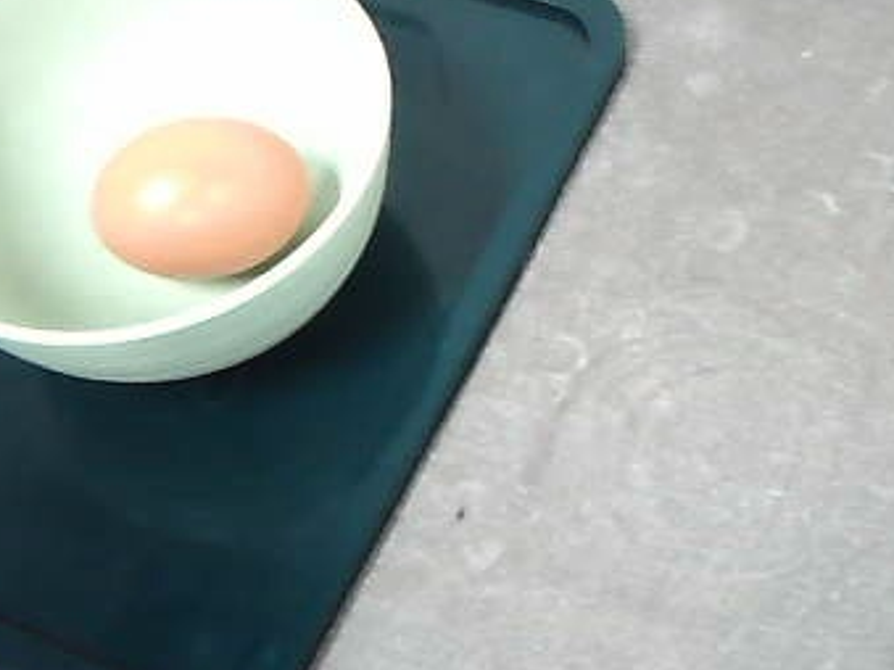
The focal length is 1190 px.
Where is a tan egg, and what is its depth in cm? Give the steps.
Position in the image: (204, 199)
Edge pixels: (93, 199), (315, 199)
Apparent size = 315 - 93 = 222 px
Real size ≈ 5.9 cm
Depth = focal length * real size / apparent size = 1190 * 5.9 / 222 = 31.6 cm
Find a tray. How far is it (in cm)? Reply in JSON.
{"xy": [61, 568], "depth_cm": 31.5}
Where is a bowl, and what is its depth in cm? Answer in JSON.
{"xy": [114, 146], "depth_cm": 35.0}
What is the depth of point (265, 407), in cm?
33.3
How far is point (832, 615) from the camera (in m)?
0.301
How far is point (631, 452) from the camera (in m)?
0.323
